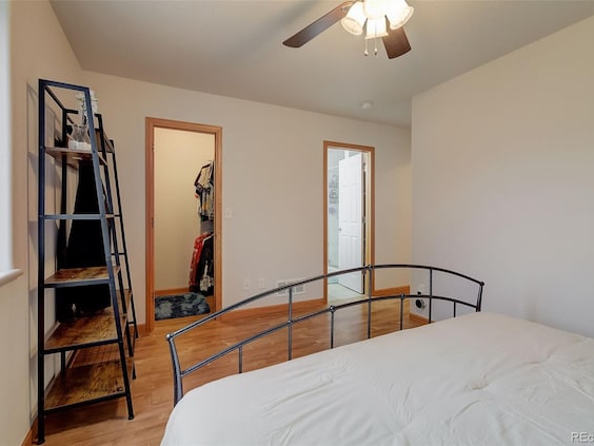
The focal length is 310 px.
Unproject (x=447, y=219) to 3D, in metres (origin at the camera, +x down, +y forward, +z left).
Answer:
(-0.03, 3.01, -1.49)

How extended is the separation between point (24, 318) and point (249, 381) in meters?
1.30

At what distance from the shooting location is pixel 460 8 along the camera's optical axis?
1893 mm

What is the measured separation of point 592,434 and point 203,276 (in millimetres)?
4194

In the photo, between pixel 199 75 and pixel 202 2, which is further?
pixel 199 75

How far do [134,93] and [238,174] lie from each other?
126 centimetres

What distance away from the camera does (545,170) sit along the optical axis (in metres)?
2.25

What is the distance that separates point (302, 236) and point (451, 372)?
286 cm

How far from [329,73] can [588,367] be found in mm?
2638

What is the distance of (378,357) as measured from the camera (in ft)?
3.89

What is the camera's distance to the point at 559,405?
2.98 ft

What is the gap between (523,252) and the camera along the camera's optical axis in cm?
238

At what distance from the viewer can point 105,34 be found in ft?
7.25

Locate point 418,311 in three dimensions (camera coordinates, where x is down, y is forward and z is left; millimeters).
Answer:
(981, 3371, -1352)

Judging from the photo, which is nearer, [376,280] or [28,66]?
[28,66]

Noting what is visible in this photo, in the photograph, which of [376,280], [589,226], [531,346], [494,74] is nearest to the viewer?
[531,346]

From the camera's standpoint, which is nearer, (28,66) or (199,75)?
(28,66)

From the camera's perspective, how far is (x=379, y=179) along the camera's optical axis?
4401 millimetres

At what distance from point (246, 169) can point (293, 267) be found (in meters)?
1.32

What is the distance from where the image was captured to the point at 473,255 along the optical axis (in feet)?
9.04

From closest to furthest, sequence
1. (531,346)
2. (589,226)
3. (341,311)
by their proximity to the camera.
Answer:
(531,346)
(589,226)
(341,311)

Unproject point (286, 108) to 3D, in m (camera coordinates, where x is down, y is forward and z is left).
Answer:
(-1.40, 3.72, 0.12)

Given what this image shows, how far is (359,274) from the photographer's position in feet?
15.0
